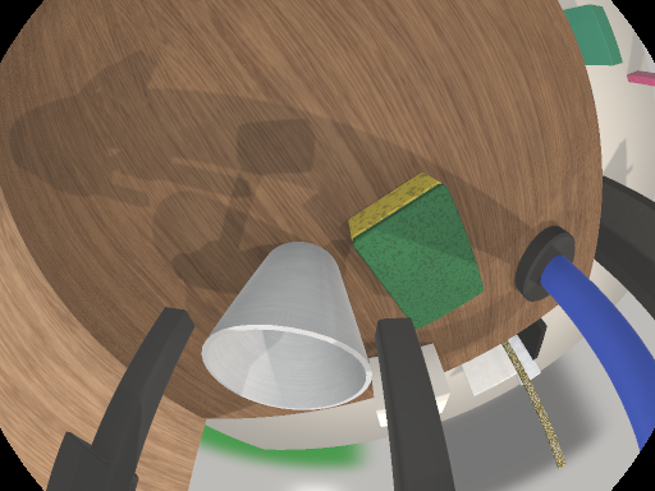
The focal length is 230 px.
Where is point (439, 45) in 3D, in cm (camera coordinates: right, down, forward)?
(7.5, -13.4, 10.2)

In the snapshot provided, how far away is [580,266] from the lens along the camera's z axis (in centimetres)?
19.1

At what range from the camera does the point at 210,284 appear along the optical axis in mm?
198

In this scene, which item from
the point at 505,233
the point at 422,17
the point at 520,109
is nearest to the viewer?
the point at 422,17

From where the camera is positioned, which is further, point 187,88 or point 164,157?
point 164,157

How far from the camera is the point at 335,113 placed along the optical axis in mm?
131

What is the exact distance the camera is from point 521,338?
1635 mm

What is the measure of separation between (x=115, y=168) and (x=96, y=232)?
9.4 cm

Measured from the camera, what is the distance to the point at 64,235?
0.172 metres

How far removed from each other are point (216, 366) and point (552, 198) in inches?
12.18

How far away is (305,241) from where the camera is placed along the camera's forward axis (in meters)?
0.175

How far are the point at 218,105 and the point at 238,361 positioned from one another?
17.1cm

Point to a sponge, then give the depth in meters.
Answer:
[418, 249], 0.136 meters

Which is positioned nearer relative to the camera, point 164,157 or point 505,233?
point 164,157

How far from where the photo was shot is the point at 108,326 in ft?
0.843

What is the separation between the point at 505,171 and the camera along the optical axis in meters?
0.143

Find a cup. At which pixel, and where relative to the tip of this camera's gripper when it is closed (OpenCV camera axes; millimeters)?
[284,356], offset (-11, 50, 72)

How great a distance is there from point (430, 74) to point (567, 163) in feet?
0.560

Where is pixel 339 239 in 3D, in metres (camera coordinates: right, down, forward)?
(0.009, -0.004, 0.174)
